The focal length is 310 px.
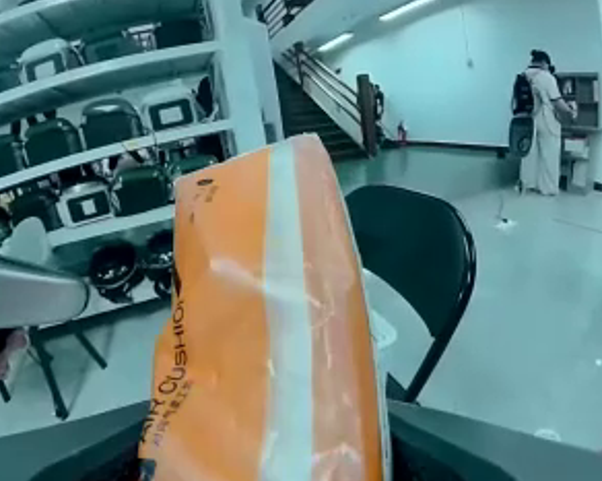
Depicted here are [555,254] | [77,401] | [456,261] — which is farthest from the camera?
[555,254]

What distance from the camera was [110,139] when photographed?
1424 millimetres

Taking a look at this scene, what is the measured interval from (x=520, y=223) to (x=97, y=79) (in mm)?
3096

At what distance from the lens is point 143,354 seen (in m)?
1.40

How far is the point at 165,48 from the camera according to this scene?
4.733 ft

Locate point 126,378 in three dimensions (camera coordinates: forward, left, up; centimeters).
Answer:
(124.3, 80.0, -64.7)

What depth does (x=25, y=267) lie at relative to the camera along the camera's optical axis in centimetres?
13.0

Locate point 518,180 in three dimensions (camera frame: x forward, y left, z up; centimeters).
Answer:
(317.9, -247.6, 67.5)

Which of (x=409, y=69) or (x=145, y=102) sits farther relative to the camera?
(x=409, y=69)

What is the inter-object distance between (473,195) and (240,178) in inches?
138.86

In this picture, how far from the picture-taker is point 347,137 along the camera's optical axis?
5.07 m

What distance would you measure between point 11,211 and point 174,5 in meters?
1.59

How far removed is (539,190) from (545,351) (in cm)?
257.3

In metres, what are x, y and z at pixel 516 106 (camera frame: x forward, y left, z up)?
(2.698, -2.174, 1.330)

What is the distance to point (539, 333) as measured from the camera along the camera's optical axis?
47.32 inches

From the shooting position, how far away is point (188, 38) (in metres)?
1.47

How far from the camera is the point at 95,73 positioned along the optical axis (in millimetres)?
1244

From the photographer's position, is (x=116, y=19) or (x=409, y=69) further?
(x=409, y=69)

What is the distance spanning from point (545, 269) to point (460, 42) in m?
3.87

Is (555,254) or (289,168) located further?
(555,254)

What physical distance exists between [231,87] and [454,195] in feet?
7.87

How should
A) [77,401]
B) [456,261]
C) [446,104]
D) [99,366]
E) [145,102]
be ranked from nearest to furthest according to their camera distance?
1. [456,261]
2. [77,401]
3. [99,366]
4. [145,102]
5. [446,104]

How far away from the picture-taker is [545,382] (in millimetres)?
957
